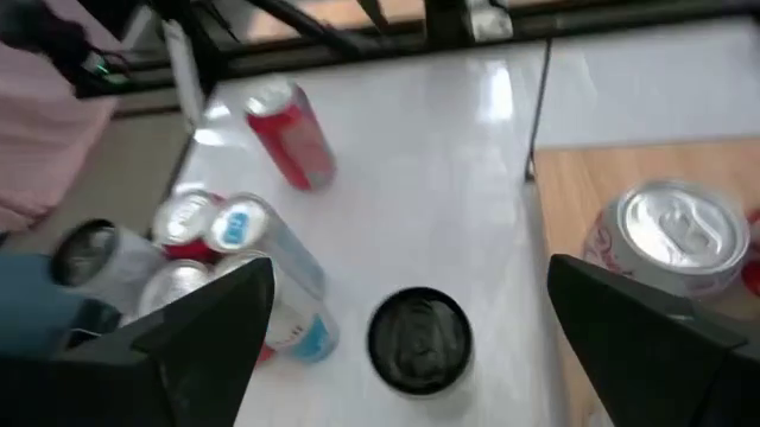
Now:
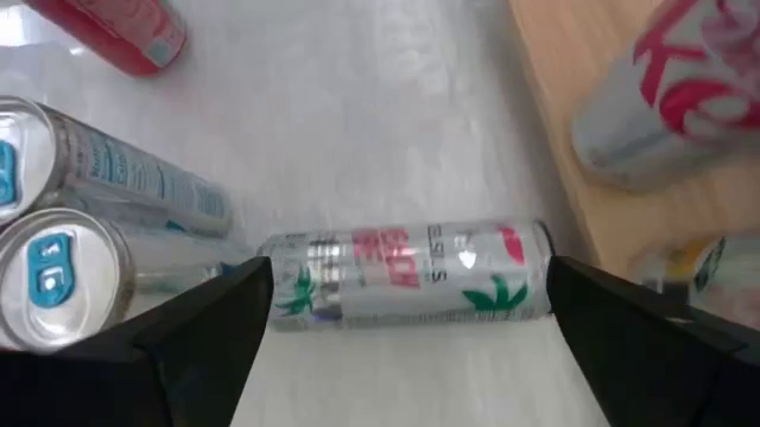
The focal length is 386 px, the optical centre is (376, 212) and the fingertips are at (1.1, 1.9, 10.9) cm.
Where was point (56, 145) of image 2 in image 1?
[265, 222]
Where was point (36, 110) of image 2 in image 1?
[263, 204]
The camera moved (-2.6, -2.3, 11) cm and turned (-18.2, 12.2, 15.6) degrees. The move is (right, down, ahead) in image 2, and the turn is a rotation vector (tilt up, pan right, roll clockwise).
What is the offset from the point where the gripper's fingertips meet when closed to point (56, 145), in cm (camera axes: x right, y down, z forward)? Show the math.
In image 1: (265, 222)
Lens distortion: small
Without the rotation = (265, 222) rotated by (18.2, -12.2, -15.6) degrees = (154, 139)
Disparity in x = 154 - 56 = 98 px
Pixels from centre = 154 - 376 = -222 px
Depth = (focal length · move right - pixels from centre · move ahead) / disparity = (386 · (-2.6) - (-222) · 11) / 98 = (-1003.6 - (-2442)) / 98 = 1438.4 / 98 = 14.7 cm
Right of the camera = (x - centre x) · depth / focal length = (56 - 376) · 14.7 / 386 = -12.2 cm
Down from the camera = (y - centre y) · depth / focal length = (145 - 212) · 14.7 / 386 = -2.6 cm
Offset = (right, down, depth) - fingertips = (-12.2, -2.6, 14.7) - (1.1, 1.9, 10.9) = (-13.3, -4.5, 3.8) cm
Between the fingers? no
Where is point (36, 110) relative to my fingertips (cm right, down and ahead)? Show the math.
In image 1: (263, 204)
Lens distortion: small
Without the rotation = (263, 204) rotated by (18.2, -12.2, -15.6) degrees = (143, 119)
Disparity in x = 143 - 36 = 107 px
Pixels from centre = 143 - 376 = -233 px
Depth = (focal length · move right - pixels from centre · move ahead) / disparity = (386 · (-2.6) - (-233) · 11) / 107 = (-1003.6 - (-2563)) / 107 = 1559.4 / 107 = 14.6 cm
Right of the camera = (x - centre x) · depth / focal length = (36 - 376) · 14.6 / 386 = -12.9 cm
Down from the camera = (y - centre y) · depth / focal length = (110 - 212) · 14.6 / 386 = -3.9 cm
Offset = (right, down, depth) - fingertips = (-12.9, -3.9, 14.6) - (1.1, 1.9, 10.9) = (-14.0, -5.8, 3.7) cm
Between the fingers? no
